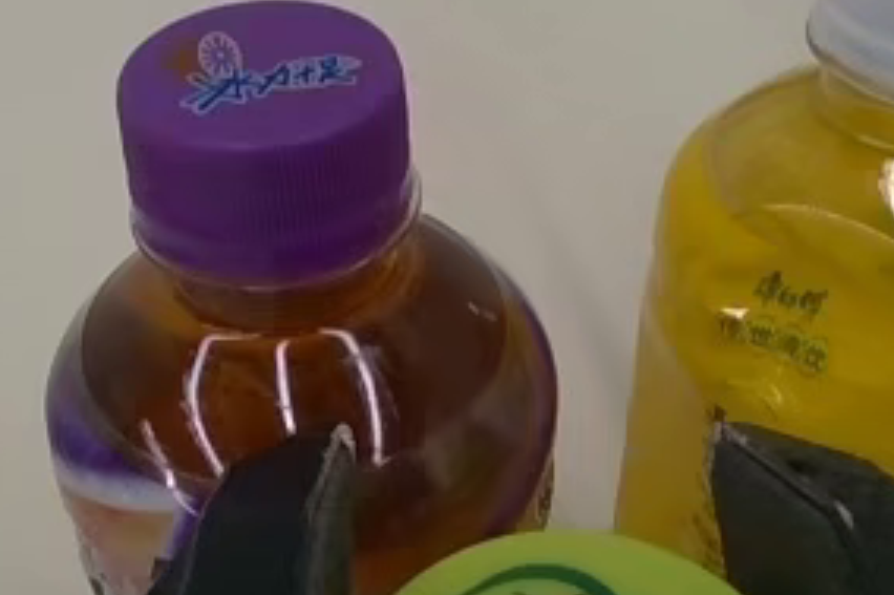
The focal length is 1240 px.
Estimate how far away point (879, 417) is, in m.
0.159
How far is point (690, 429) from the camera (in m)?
0.186
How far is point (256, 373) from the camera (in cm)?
13.0
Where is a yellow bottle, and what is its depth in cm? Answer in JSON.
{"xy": [889, 250], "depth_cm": 15.4}
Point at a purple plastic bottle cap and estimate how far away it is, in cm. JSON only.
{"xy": [259, 108], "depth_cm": 11.8}
